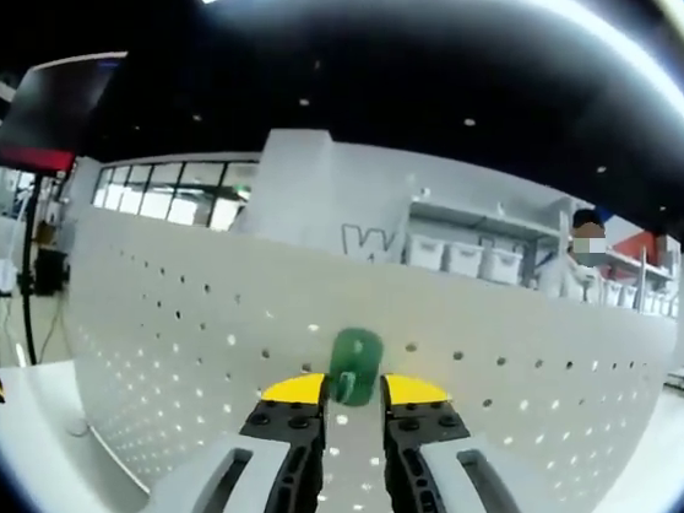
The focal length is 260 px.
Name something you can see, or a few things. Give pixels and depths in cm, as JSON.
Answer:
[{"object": "mounting plate", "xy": [178, 344], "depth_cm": 15.5}, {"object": "green hook", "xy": [354, 363], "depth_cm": 12.1}]

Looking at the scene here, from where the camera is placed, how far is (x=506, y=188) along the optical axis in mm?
2327

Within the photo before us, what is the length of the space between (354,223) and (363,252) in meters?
0.30

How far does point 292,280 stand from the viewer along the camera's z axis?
139 millimetres

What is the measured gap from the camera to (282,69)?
1819mm

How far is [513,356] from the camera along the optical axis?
0.358 feet

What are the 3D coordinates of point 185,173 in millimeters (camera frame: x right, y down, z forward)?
(-2668, -1391, 3683)

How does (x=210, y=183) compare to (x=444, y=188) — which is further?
(x=210, y=183)

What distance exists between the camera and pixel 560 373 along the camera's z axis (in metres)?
0.10

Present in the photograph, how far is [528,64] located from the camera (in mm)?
1086

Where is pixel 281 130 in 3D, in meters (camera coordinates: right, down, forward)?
(-0.724, -1.468, 2.740)

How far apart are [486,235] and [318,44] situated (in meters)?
2.33

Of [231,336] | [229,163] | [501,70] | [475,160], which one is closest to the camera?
[231,336]

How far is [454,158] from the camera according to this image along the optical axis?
100.04 inches

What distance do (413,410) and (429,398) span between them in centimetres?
1.1

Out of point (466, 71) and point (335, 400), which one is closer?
point (335, 400)

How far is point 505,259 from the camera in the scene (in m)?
1.71
